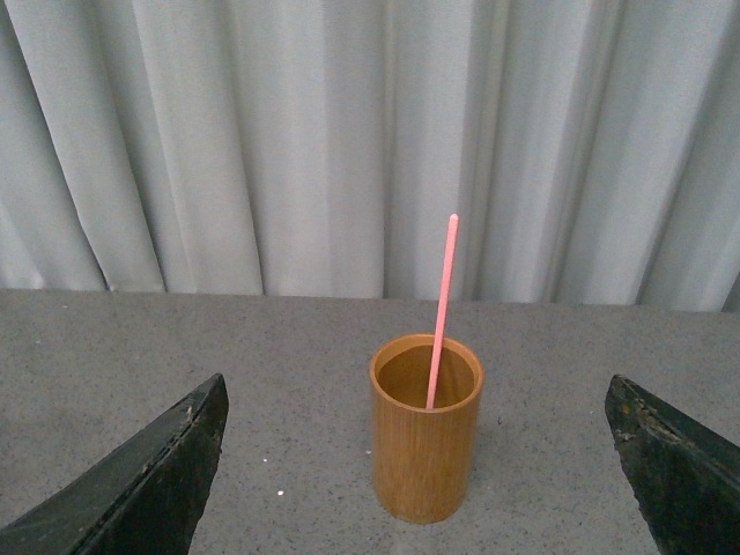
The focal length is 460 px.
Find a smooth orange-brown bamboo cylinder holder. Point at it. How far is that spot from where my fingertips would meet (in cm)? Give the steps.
Where the fingertips would meet: pixel (406, 386), depth ~ 10.0 cm
Smooth orange-brown bamboo cylinder holder: pixel (422, 448), depth ~ 31.4 cm
Ahead = object depth - fingertip depth = 31.4 - 10.0 = 21.4 cm
Right of the fingertips ~ 2.8 cm
Down from the fingertips ~ 9.0 cm
Straight-line distance = sqrt(ahead**2 + right**2 + down**2) = sqrt(21.4**2 + 2.8**2 + 9.0**2) = 23.4 cm
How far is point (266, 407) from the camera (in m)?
0.472
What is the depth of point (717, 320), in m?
0.600
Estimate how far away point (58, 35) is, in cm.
47.5
